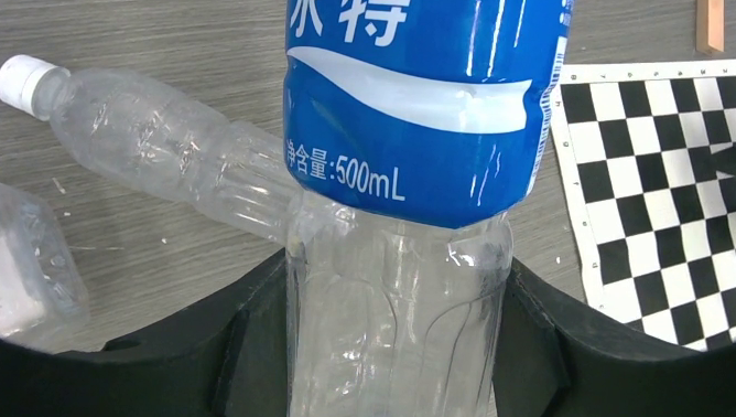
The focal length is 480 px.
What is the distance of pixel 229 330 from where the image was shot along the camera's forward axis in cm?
8.4

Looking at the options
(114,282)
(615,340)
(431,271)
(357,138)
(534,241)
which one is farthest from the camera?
(534,241)

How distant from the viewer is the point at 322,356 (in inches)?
4.86

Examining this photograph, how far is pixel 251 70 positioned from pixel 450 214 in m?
0.282

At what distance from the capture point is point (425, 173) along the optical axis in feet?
0.294

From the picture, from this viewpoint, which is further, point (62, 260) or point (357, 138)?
point (62, 260)

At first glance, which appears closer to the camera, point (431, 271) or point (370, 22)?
point (370, 22)

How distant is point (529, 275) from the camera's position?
0.362 feet

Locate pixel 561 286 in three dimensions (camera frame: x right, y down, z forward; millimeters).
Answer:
(165, 66, 397)

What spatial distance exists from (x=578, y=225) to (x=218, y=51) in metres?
0.325

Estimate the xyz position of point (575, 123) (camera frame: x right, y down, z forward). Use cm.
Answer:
(19.2, -7.9, 42.3)

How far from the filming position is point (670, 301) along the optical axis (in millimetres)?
432

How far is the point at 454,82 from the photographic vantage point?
0.276 feet

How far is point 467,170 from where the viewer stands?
0.292 ft

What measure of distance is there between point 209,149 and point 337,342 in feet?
0.595

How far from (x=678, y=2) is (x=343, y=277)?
0.564 m

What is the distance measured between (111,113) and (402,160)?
0.750ft

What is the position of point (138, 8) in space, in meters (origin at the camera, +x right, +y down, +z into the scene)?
(-0.152, -0.133, 0.321)

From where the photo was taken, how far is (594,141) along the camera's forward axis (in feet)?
1.402

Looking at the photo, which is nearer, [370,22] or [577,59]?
[370,22]

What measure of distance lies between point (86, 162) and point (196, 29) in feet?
0.408

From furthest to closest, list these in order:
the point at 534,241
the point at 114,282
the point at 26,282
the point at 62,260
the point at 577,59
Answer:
the point at 577,59 → the point at 534,241 → the point at 114,282 → the point at 62,260 → the point at 26,282

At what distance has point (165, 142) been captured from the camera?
0.263 m
